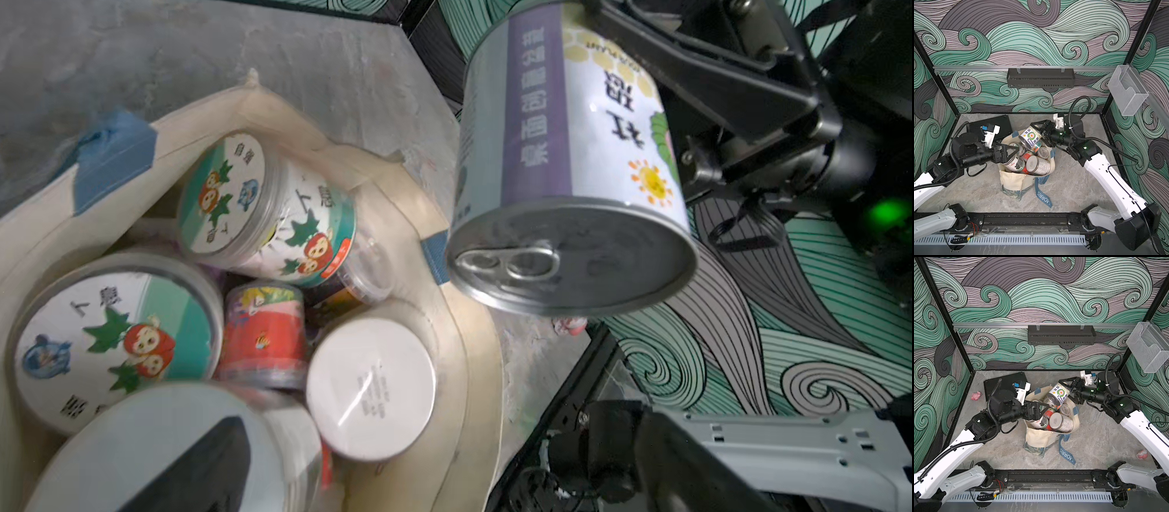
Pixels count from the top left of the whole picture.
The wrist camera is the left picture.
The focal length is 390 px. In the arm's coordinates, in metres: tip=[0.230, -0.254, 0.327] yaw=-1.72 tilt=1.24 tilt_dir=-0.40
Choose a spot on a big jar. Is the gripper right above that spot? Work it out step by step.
Big jar: pixel (573, 154)
Going straight down, the gripper lands at: (299, 473)
Offset right in the picture: about 0.010 m
Offset up in the picture: about 0.056 m
Picture right, in the arm's axes = (cos(yaw), sin(yaw)) = (cos(-1.72), sin(-1.72)) = (-0.149, -0.989)
Picture up, in the arm's axes = (-sin(yaw), cos(yaw)) = (0.989, -0.149)
Move = offset right * picture right + offset up * picture up = 0.010 * (-0.149, -0.989) + 0.056 * (0.989, -0.149) = (0.054, -0.018) m
Target = tip + move = (0.230, -0.254) + (0.054, -0.018) = (0.284, -0.272) m
Length of the move = sqrt(0.054^2 + (-0.018)^2) = 0.057 m
Lined up (within 0.02 m)? 0.057 >= 0.02, so no
